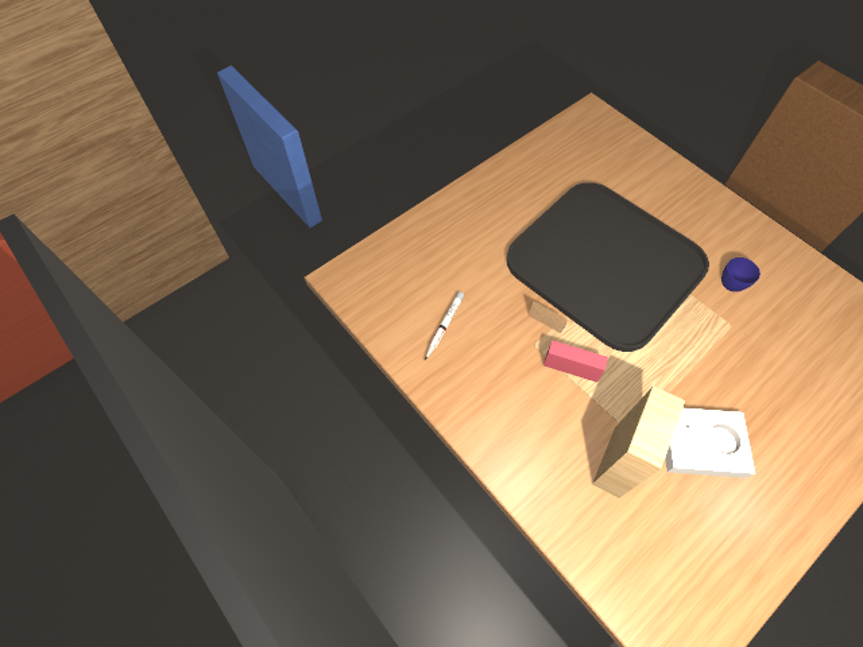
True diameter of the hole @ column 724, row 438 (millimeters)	46
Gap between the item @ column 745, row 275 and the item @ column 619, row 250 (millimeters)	23
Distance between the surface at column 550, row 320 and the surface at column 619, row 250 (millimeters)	216
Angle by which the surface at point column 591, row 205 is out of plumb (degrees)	90
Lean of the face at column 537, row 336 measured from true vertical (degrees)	88
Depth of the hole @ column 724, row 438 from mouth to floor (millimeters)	15
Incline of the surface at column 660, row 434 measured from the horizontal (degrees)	0
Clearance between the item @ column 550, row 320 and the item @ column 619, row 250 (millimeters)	16
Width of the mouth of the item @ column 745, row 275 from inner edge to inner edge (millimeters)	53
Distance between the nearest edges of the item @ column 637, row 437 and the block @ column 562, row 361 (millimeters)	78
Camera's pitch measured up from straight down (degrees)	29
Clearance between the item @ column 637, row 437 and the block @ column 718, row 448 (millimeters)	34
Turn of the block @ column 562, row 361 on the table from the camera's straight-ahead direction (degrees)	70
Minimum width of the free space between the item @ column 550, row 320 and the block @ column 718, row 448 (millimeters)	198
